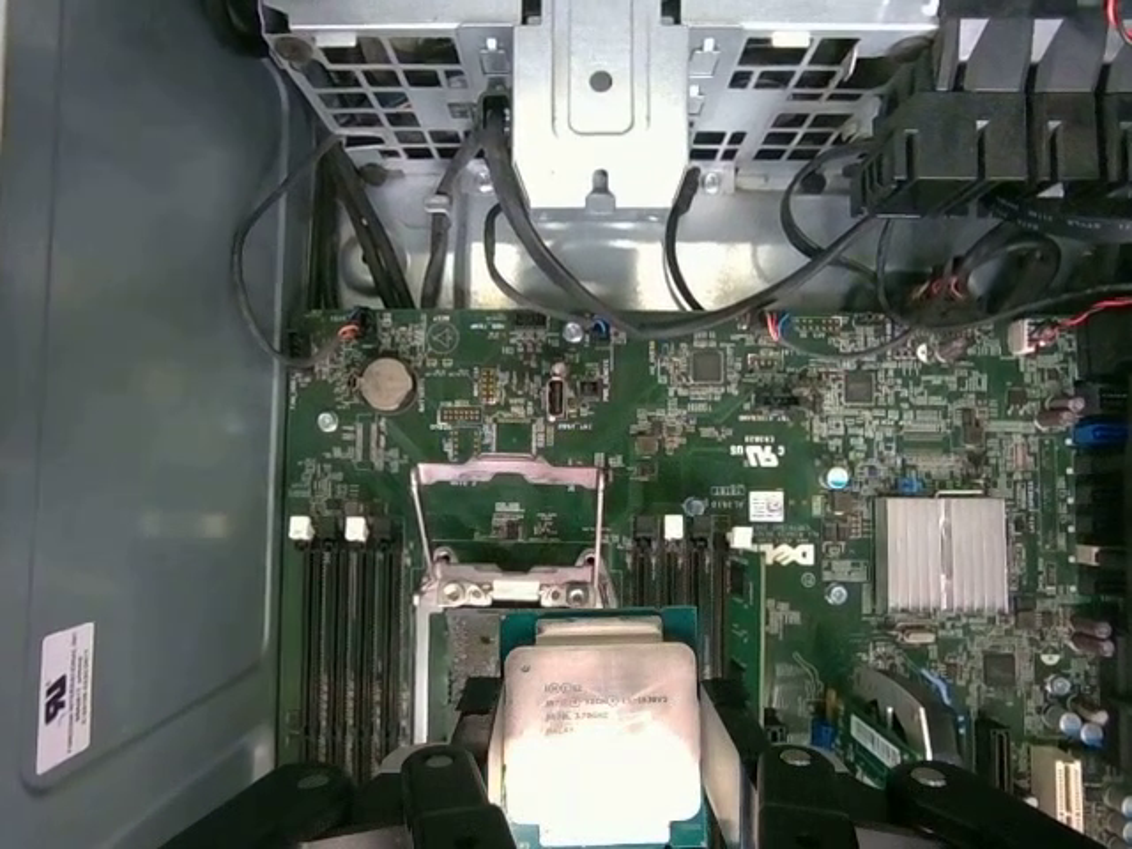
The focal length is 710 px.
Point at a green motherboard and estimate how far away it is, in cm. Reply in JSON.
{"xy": [752, 455], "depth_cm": 26.7}
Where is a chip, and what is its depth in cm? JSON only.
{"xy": [704, 370], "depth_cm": 26.9}
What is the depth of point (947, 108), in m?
0.197
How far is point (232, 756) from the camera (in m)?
0.237
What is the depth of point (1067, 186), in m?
0.199
